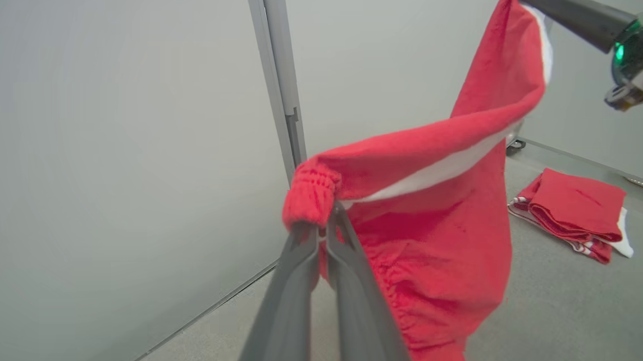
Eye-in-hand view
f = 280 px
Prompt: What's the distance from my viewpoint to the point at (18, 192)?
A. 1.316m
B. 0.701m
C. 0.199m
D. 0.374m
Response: D

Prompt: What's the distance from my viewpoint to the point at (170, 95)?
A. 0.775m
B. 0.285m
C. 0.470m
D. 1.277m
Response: C

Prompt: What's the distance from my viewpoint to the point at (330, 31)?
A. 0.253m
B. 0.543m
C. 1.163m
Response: B

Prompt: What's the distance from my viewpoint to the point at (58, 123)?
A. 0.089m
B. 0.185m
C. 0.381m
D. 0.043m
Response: C

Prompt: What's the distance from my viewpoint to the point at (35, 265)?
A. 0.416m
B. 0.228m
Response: A

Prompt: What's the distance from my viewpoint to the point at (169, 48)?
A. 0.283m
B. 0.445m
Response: B

